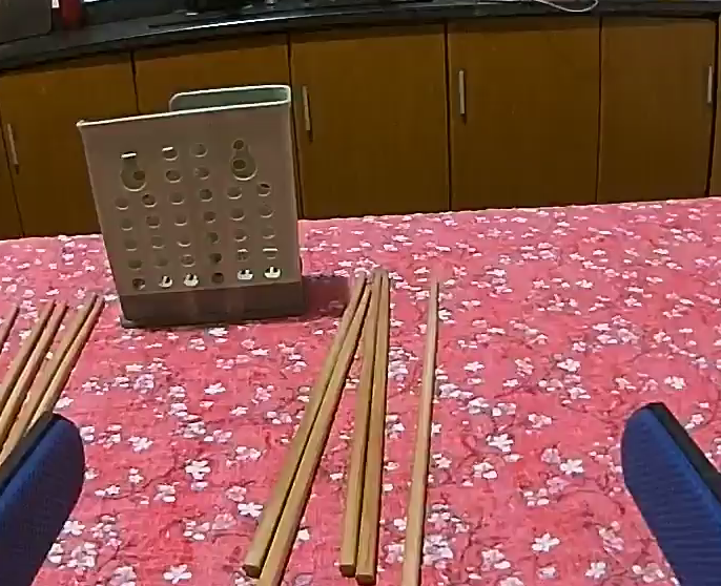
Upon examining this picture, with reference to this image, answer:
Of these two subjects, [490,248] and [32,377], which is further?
[490,248]

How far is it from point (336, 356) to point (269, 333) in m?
0.06

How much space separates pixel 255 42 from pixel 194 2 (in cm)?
33.6

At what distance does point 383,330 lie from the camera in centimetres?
39.8

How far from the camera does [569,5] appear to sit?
142.9 centimetres

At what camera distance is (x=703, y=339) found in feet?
1.18

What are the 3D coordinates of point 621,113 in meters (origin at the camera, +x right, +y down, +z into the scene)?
(0.692, -0.461, 1.568)

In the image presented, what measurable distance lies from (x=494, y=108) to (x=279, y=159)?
4.176 feet

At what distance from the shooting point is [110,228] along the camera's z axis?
390 mm

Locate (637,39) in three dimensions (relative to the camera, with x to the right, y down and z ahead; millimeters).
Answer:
(724, -643, 1481)

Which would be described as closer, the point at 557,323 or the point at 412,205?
the point at 557,323

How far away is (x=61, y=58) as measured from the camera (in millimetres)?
1364

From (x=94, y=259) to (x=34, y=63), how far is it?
114.2cm

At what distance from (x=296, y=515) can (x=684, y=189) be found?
5.771ft

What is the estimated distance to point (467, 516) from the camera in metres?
0.26

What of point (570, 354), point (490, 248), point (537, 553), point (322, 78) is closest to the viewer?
point (537, 553)

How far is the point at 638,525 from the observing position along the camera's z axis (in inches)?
9.58

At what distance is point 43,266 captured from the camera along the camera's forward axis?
51.6cm

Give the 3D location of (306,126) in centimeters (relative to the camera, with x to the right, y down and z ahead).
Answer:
(-12.9, -39.6, 150.9)

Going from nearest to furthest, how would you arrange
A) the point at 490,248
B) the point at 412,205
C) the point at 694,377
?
the point at 694,377
the point at 490,248
the point at 412,205

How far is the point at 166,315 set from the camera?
419mm

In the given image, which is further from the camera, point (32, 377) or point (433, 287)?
point (433, 287)

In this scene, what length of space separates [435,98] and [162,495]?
1.38 metres
